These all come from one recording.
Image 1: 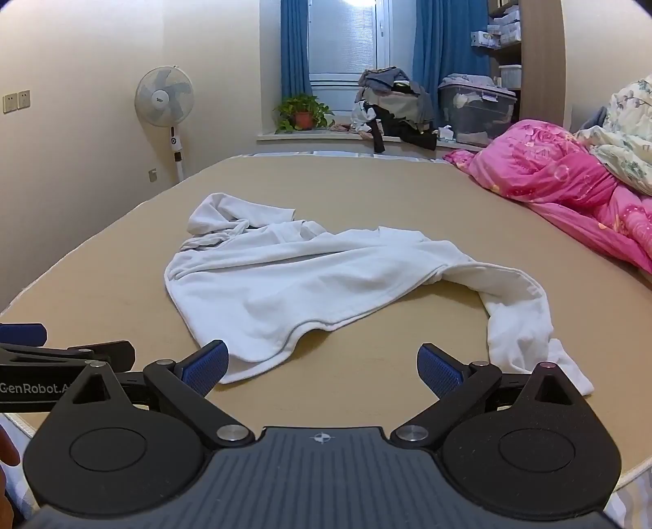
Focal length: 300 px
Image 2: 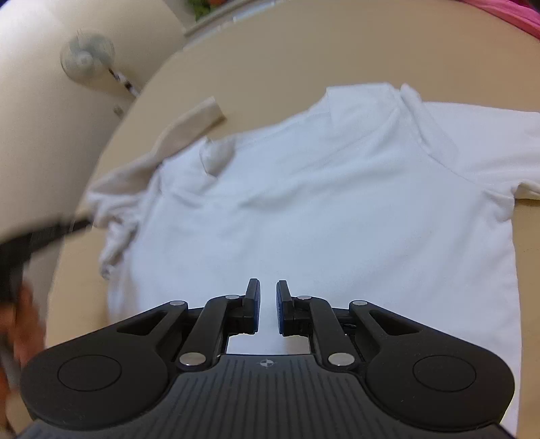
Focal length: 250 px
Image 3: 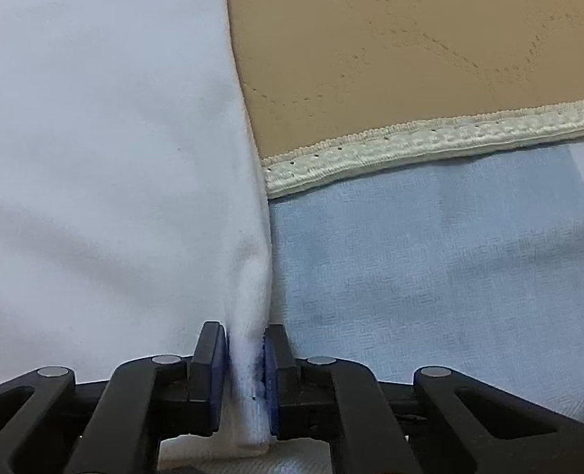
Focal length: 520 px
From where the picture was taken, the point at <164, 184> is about 18.8 centimetres away.
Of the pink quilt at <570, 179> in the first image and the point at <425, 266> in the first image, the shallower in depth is the point at <425, 266> in the first image.
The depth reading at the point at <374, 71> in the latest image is 20.7 centimetres.
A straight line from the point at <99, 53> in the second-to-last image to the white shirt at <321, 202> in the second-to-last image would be 192.4 centimetres long.
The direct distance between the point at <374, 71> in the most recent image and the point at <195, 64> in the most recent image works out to 7.5 centimetres.
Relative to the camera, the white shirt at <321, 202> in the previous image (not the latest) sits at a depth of 25.1 centimetres.
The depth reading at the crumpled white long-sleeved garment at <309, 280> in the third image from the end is 43.4 centimetres.
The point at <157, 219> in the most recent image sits 17.2 centimetres from the camera.
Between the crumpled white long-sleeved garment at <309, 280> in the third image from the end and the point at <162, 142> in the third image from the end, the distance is 202.4 centimetres.
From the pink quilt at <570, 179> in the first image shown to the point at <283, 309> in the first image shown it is 97.9 centimetres.
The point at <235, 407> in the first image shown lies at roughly 27.3 centimetres from the camera.
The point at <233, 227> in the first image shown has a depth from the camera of 59.5 centimetres.
